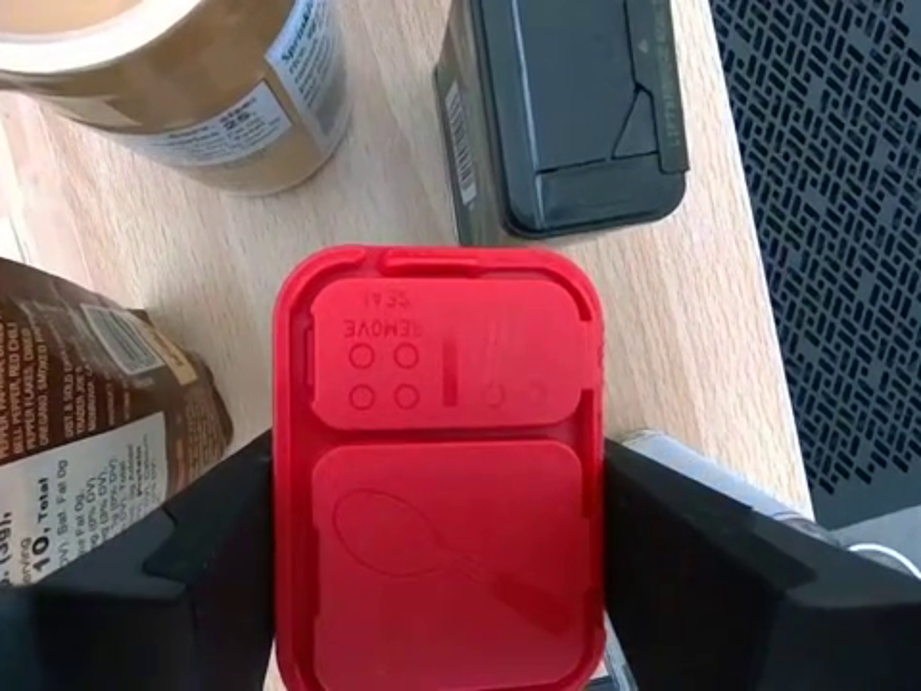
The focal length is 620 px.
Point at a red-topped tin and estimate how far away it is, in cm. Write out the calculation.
Pixel: (436, 461)
Edge pixels: (273, 468), (603, 468)
Span in the image = 603 - 273 = 330 px
Physical span: about 4.7 cm
Distance = focal length * physical span / span in the image = 620 * 4.7 / 330 = 8.8 cm
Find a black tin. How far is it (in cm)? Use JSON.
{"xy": [566, 106], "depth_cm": 10.0}
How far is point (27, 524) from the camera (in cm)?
10.5
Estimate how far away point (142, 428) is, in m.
0.138
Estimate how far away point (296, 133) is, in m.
0.136
